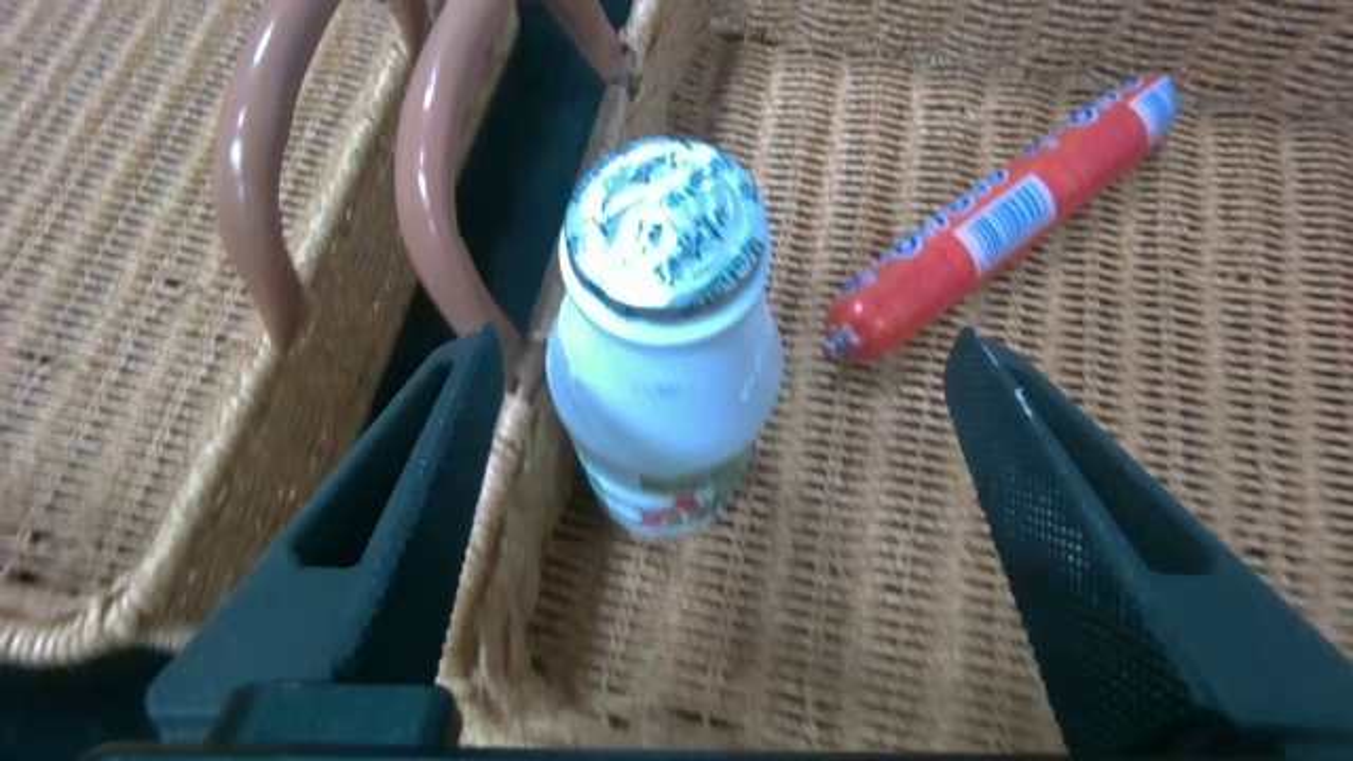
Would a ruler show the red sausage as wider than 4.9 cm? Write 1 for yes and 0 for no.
0

